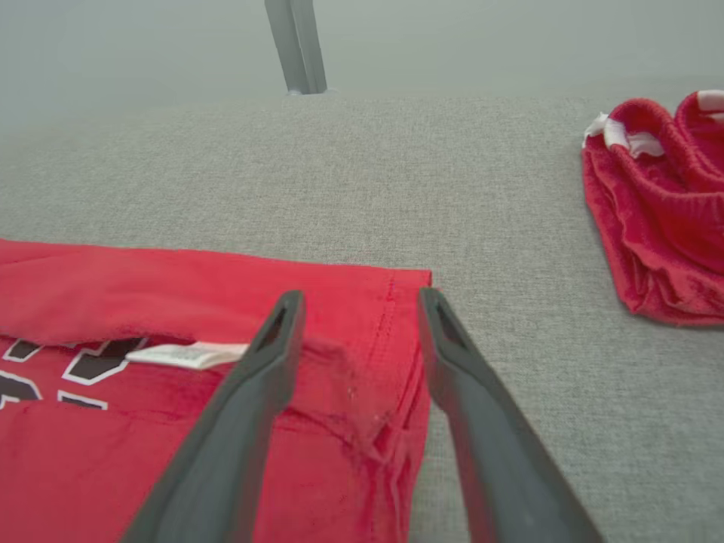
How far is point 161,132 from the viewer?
33.7 centimetres

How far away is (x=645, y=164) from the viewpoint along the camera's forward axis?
21.4 cm

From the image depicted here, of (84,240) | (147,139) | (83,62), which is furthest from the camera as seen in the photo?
(83,62)

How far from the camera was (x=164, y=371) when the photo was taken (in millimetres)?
174

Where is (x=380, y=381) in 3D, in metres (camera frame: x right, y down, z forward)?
(0.008, 0.046, 0.157)

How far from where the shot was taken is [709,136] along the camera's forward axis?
0.200 meters

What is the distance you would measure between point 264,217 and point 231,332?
0.291ft

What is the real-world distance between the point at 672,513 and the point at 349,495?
113 mm

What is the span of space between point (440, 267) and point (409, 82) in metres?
0.523

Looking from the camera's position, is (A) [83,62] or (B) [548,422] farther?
(A) [83,62]

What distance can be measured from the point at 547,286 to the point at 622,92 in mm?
232

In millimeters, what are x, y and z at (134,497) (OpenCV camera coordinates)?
(-89, 89, 140)

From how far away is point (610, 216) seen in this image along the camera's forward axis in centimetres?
20.3

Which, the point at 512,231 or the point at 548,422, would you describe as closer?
the point at 548,422

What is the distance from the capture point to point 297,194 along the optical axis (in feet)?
0.813

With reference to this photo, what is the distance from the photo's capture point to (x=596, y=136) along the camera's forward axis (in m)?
0.235

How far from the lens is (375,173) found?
0.254 m

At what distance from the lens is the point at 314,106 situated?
0.340 metres

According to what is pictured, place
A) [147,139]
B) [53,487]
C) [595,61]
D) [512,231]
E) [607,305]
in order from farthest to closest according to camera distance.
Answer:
[595,61] → [147,139] → [512,231] → [607,305] → [53,487]

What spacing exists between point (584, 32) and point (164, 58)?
68.3cm

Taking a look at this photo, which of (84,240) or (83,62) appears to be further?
(83,62)

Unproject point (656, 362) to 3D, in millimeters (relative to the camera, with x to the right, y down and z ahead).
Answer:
(124, 38, 159)

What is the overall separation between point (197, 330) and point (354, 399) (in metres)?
0.082
